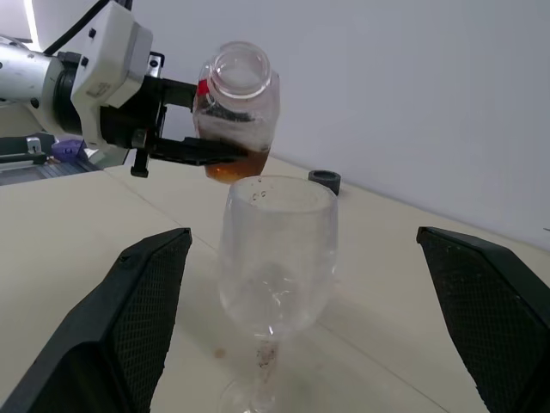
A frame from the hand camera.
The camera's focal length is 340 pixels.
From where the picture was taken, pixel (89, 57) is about 18.0 cm away.
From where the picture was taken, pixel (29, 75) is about 21.4 cm away.
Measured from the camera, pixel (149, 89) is 22.9 cm away.
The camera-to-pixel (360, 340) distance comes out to 32.6 cm.
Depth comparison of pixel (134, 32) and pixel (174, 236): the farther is pixel (134, 32).
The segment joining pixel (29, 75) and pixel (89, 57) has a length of 6.8 cm.
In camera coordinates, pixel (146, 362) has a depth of 7.0 cm.
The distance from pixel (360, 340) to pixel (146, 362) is 29.6 cm.
